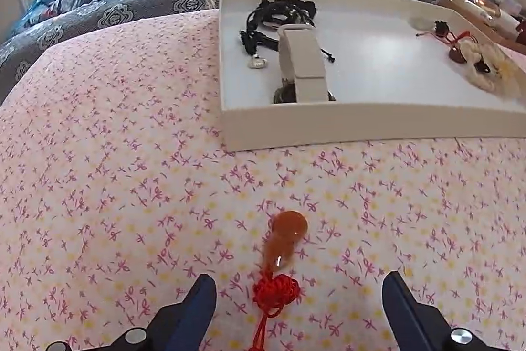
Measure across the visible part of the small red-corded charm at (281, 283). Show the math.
True span ≈ 1.9 cm
Edge pixels: (257, 281), (299, 286)
Span in pixels = √((299 - 257)² + (286 - 281)²) = 42 px
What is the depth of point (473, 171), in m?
0.186
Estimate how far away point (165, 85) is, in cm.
21.0
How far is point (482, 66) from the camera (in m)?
0.250
